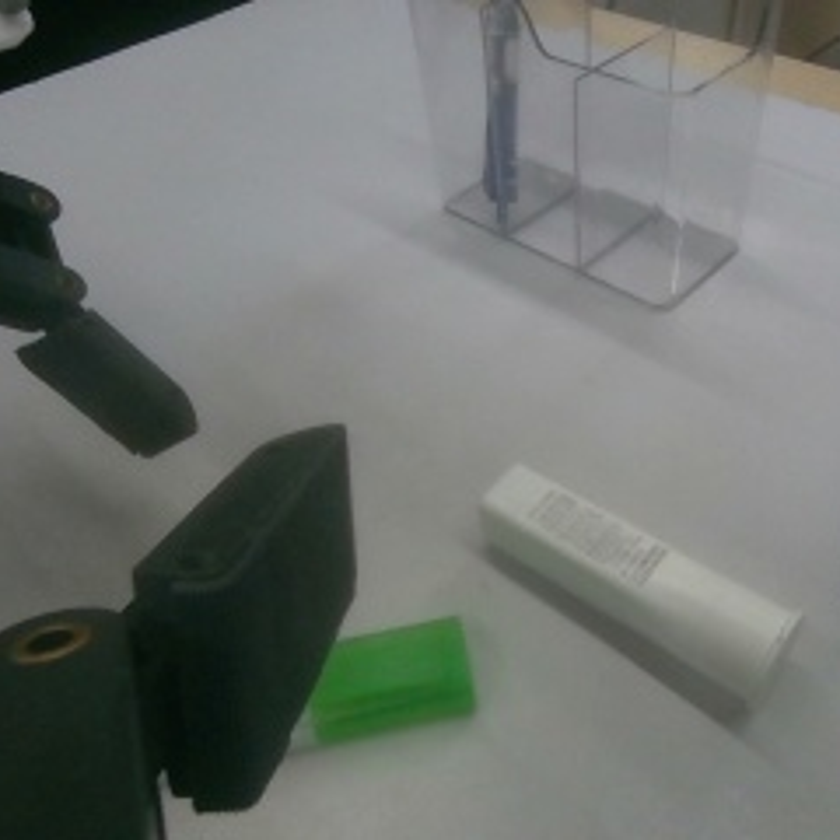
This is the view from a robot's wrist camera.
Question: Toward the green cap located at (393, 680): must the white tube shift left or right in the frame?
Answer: Left

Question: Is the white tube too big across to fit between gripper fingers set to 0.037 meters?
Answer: No

